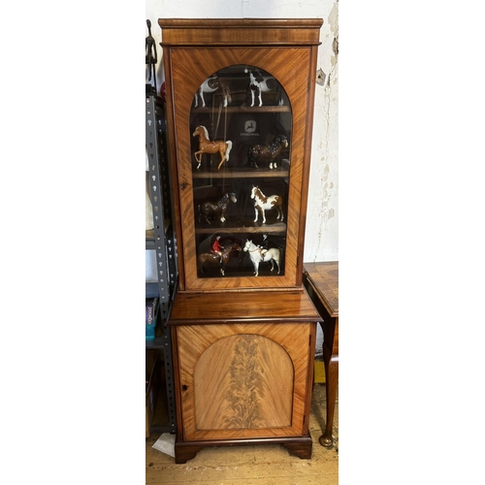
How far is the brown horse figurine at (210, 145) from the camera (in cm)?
117.1
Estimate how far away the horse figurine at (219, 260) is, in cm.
128.0
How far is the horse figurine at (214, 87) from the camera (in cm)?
111.5
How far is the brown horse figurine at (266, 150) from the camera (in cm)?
119.0
